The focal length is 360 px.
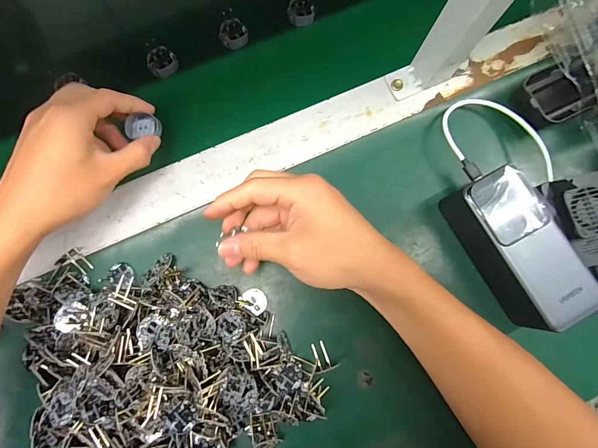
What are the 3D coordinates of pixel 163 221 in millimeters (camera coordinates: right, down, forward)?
(-126, -3, 328)

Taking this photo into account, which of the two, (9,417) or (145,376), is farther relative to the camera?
(9,417)

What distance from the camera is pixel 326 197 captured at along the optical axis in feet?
0.80

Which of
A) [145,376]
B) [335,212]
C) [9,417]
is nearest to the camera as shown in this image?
[335,212]

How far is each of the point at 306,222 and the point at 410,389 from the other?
18.3 centimetres

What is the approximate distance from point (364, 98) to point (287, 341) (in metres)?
0.24

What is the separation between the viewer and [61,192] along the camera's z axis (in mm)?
243

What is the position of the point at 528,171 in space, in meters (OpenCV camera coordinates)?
(0.223, -0.052, 0.351)

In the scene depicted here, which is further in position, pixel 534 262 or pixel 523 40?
pixel 523 40

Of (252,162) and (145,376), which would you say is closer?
(145,376)

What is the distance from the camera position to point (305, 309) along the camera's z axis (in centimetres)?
32.2

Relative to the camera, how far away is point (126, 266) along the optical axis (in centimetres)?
31.9

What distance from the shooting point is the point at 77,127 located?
24.7 cm

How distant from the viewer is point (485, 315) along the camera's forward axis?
335 mm

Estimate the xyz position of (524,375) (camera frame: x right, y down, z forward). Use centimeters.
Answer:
(15.4, 10.3, 25.1)

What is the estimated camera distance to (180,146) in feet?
1.13

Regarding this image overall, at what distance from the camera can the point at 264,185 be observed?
253 millimetres

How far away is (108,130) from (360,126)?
0.23 meters

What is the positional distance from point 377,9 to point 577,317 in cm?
32.9

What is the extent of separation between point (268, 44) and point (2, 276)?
0.30m

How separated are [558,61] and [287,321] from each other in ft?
1.15

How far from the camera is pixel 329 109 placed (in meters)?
0.35

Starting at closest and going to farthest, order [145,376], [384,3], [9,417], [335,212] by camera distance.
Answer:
[335,212], [145,376], [9,417], [384,3]
